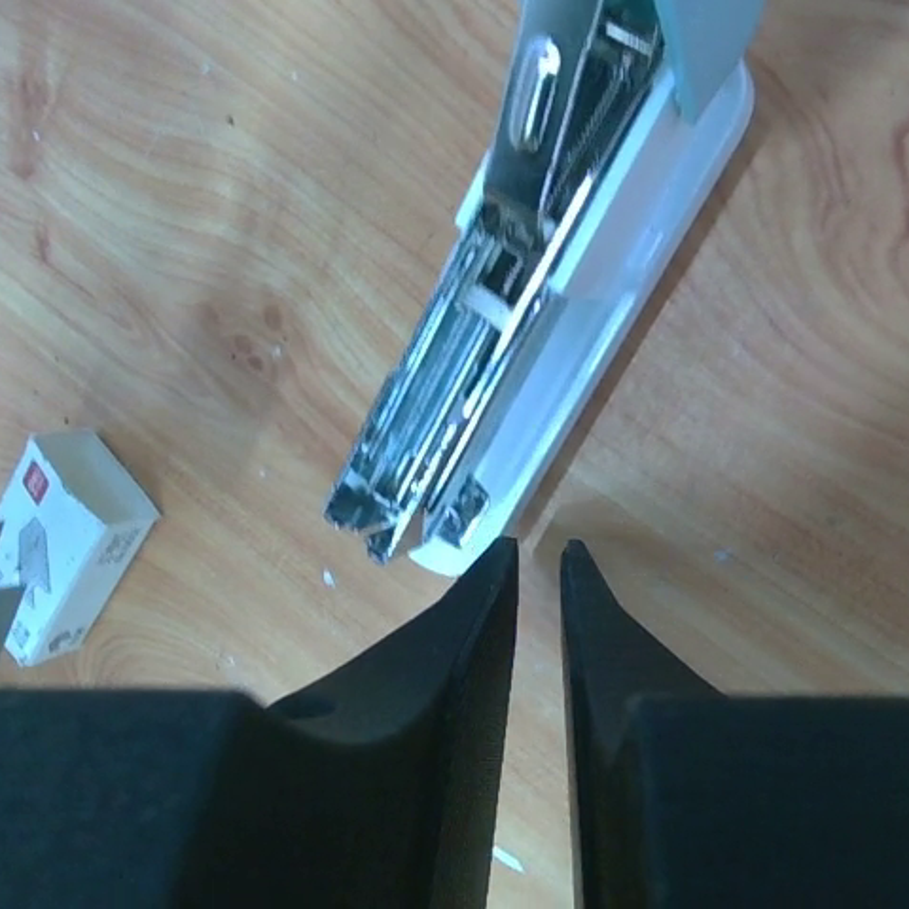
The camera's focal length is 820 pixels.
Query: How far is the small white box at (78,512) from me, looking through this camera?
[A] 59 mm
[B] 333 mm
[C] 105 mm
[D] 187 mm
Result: [D]
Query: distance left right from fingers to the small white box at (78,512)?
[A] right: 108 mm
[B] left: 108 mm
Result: [B]
